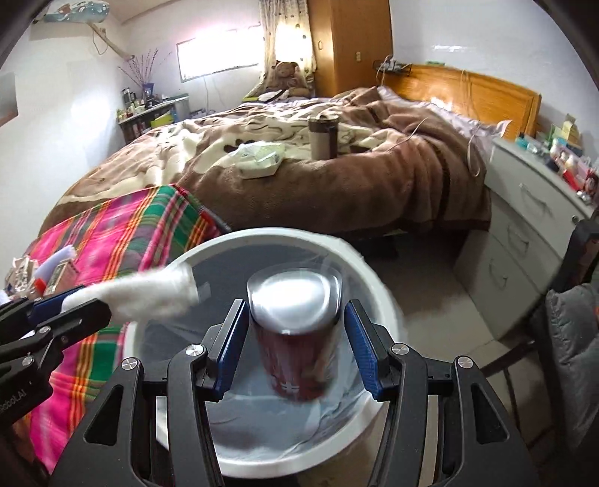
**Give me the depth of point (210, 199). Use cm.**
50.1

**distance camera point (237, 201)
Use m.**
0.497

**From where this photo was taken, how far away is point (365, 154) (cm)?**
54.3

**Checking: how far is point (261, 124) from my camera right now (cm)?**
70.9

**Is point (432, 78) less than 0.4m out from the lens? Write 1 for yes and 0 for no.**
0

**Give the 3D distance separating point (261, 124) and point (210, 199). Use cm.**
38.4

